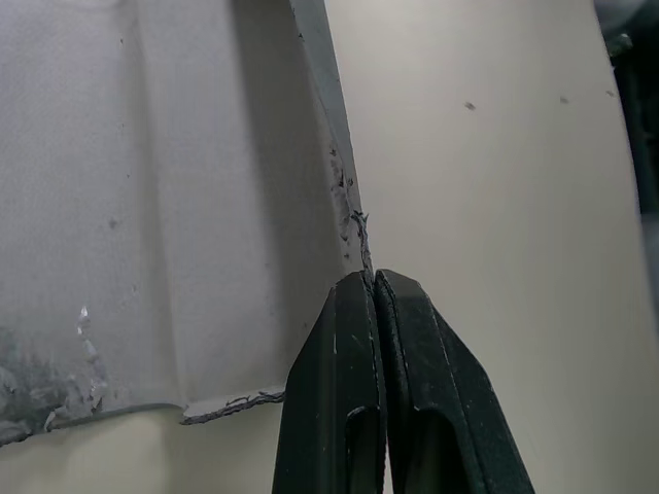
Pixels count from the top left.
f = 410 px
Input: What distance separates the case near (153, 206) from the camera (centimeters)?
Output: 12.4 centimeters
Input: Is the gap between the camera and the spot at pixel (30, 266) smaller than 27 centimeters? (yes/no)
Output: yes
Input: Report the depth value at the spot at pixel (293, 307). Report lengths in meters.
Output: 0.115 meters
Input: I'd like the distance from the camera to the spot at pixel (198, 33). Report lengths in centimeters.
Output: 14.0 centimeters
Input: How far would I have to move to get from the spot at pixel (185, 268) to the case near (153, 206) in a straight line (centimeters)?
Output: 2.3 centimeters
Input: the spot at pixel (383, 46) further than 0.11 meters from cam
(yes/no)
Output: yes
